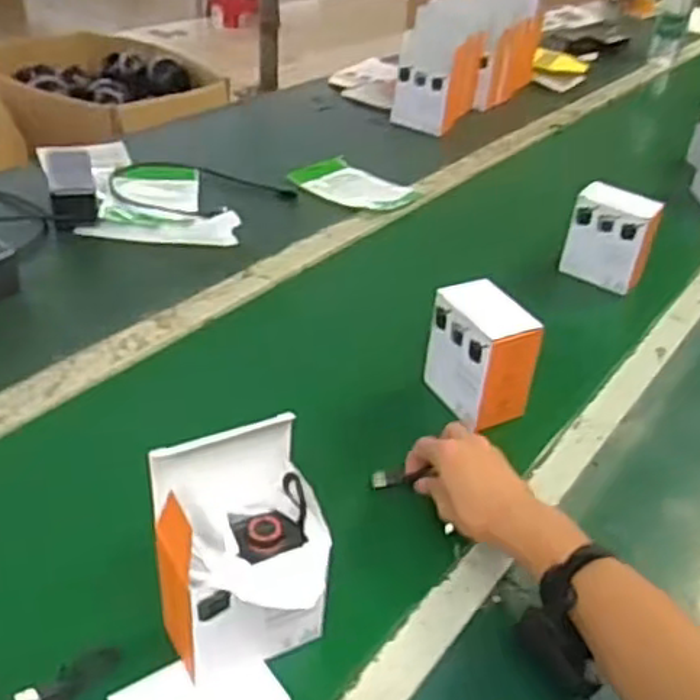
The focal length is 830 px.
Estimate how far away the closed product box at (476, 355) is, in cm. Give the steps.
Endpoints: (483, 278), (483, 431)
True size ≈ 15.5 cm
Size in pixels = 431 - 278 = 153 px
Distance from the camera = focal length * true size / size in pixels = 830 * 15.5 / 153 = 84.1 cm
